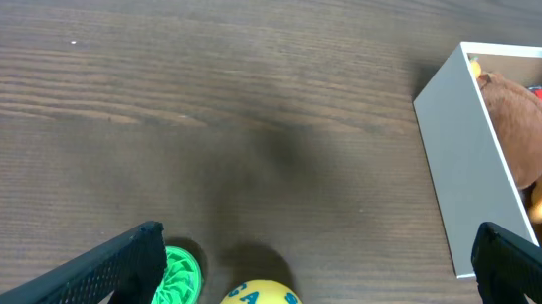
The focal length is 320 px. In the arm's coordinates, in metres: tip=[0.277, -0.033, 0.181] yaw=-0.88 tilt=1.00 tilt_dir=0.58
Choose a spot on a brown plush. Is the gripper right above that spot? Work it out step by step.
Brown plush: pixel (521, 114)
Where the gripper would land: (274, 283)
Offset right in the image: about 0.196 m
Offset up in the image: about 0.131 m
Image right, in the arm's axes = (cos(yaw), sin(yaw)) = (cos(-0.88), sin(-0.88)) = (0.637, -0.771)
Image up, in the arm's axes = (-sin(yaw), cos(yaw)) = (0.771, 0.637)
Move = offset right * image right + offset up * image up = 0.196 * (0.637, -0.771) + 0.131 * (0.771, 0.637) = (0.226, -0.068) m
Goal = tip + move = (0.277, -0.033) + (0.226, -0.068) = (0.503, -0.101) m
Length of the move = sqrt(0.226^2 + (-0.068)^2) = 0.236 m
Lined up (within 0.02 m)? 0.236 >= 0.02, so no
